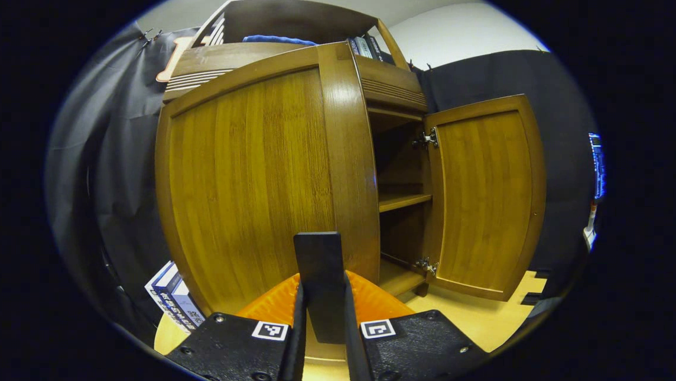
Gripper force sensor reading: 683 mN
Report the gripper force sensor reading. The gripper force sensor reads 683 mN.
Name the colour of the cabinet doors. Brown.
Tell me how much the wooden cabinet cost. Can't tell from the photo.
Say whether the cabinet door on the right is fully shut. No, the door on the right is open.
The black upright handle at (319, 284) further away than the spot at (408, 107)? no
Any idea how far the spot at (278, 163) is from the black upright handle at (319, 284)? around 10.4 cm
